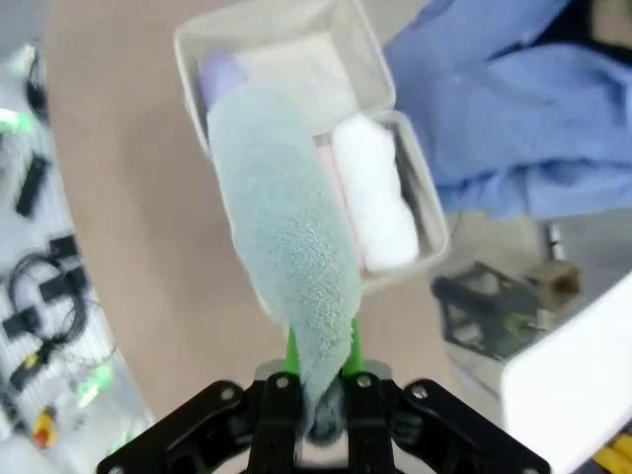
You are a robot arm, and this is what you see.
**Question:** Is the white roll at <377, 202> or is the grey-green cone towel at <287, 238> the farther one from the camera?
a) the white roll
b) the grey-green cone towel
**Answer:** a

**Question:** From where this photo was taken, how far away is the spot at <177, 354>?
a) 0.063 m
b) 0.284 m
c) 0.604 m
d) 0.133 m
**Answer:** c

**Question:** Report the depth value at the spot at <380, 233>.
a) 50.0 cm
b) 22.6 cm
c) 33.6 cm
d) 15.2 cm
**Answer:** a

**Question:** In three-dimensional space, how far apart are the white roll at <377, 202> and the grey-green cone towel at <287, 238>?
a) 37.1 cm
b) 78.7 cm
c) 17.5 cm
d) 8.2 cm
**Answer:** a

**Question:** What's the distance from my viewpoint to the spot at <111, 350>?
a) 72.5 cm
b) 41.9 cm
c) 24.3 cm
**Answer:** a

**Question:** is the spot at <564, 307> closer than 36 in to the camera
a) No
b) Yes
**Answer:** a

